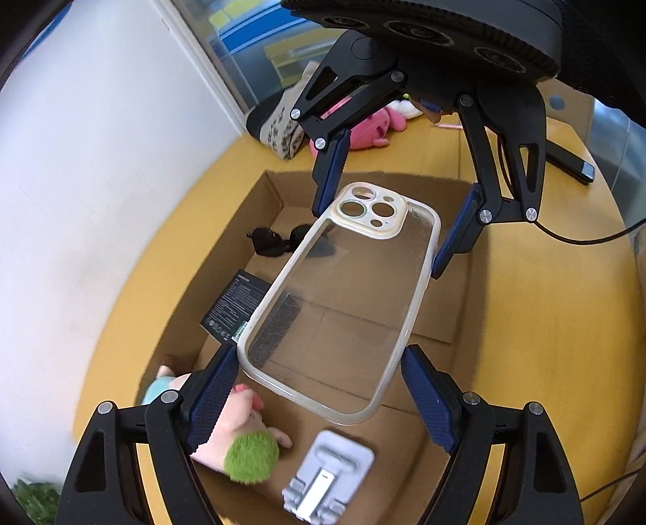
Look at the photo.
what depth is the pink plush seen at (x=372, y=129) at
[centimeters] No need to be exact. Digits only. 43
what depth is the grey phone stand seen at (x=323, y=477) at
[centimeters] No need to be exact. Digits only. 18
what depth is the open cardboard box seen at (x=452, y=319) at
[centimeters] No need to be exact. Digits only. 25
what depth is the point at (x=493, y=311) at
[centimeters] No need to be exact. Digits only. 24
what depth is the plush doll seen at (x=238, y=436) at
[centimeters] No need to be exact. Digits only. 18
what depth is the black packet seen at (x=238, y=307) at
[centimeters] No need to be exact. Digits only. 30
